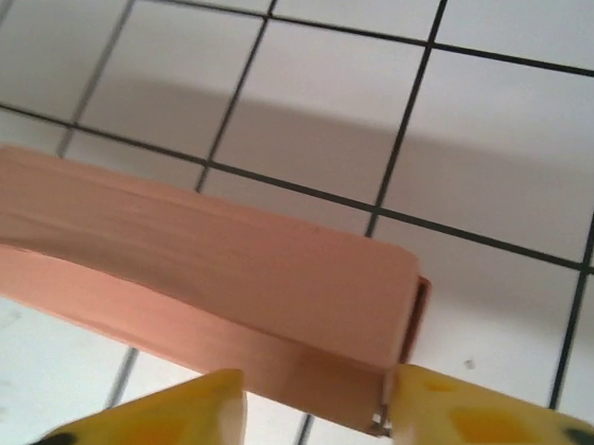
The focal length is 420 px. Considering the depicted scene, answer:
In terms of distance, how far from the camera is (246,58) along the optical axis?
0.841 ft

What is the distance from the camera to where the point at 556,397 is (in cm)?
17.7

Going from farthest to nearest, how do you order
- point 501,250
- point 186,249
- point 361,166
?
point 361,166
point 501,250
point 186,249

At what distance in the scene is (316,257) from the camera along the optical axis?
0.357 feet

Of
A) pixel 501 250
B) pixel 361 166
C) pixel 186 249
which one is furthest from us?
pixel 361 166

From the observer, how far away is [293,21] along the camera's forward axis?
0.841ft

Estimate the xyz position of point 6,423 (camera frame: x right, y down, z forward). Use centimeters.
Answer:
(-15.8, 11.0, 22.7)

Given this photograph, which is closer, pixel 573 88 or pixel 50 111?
pixel 573 88

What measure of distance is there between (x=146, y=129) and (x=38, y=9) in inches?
5.51

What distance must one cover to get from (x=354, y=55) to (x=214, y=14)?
97 millimetres

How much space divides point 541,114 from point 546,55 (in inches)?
1.36

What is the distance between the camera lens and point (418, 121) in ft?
0.734

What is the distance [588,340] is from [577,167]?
8.2 centimetres

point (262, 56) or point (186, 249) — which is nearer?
point (186, 249)

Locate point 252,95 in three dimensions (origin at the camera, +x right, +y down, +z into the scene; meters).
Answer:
(-0.026, -0.074, 0.249)

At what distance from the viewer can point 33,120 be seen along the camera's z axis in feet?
0.915

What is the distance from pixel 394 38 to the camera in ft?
0.785

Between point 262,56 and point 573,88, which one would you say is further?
point 262,56

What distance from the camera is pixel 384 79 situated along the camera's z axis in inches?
9.21

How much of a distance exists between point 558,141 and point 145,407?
219mm

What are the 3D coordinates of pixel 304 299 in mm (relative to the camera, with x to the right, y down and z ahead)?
(2, 19, 104)

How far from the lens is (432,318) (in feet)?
0.645

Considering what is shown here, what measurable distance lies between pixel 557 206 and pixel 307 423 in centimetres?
15.9
